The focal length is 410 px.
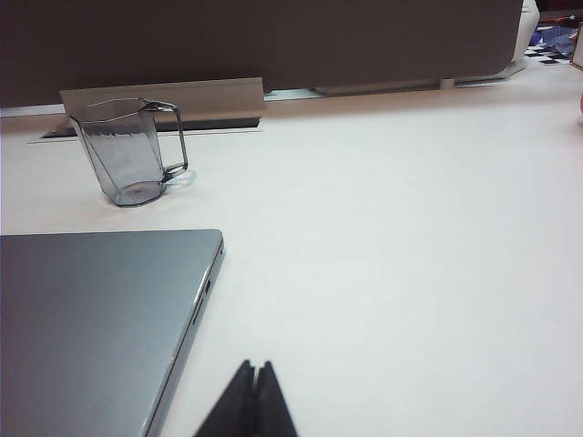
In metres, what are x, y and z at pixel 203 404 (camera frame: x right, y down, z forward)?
(-0.056, 0.114, 0.252)

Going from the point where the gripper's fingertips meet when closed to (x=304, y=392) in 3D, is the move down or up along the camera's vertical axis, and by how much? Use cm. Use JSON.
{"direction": "down", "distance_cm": 7.0}

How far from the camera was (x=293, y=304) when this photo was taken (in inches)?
12.48

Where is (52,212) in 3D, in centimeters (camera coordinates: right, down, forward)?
(-28.0, -0.5, 47.7)

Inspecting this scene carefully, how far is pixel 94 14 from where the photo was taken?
0.696 meters

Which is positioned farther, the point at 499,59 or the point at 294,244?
the point at 499,59

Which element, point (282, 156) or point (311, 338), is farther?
point (282, 156)

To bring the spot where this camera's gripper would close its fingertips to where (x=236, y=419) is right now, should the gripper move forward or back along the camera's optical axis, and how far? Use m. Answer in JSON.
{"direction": "back", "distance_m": 0.017}

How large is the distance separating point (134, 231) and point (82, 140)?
0.407 feet

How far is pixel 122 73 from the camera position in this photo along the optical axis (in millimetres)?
751

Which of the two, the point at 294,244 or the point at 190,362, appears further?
the point at 294,244

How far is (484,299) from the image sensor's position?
0.304 m

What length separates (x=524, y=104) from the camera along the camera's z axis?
634mm

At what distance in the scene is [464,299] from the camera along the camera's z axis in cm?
30.6

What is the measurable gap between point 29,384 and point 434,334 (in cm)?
25.8

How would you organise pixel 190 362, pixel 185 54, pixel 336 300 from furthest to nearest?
pixel 185 54, pixel 336 300, pixel 190 362

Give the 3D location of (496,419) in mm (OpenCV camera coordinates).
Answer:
(110, 111, 229)

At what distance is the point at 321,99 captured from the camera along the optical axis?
2.454ft

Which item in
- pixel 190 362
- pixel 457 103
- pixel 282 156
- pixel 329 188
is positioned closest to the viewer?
pixel 190 362

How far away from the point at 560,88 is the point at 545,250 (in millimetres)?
470

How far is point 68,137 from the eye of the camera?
0.691 meters

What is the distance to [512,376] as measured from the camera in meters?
0.250

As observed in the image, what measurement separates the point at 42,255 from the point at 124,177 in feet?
0.398

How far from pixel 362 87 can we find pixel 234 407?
725mm

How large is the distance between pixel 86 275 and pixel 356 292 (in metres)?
0.218

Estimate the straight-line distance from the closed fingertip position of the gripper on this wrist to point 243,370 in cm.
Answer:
17.7

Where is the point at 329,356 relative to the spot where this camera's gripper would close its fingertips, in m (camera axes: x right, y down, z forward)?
(0.030, 0.055, 0.178)
